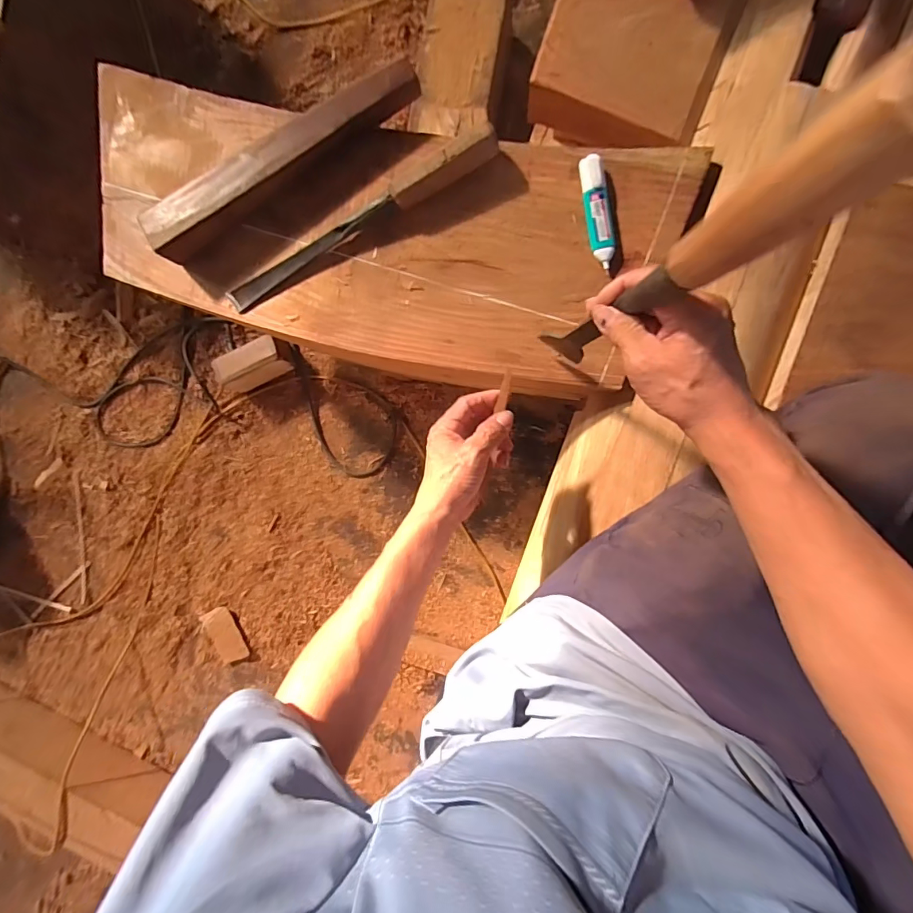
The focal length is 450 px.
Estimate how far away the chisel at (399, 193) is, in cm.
50.0
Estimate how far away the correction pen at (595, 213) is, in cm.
48.3
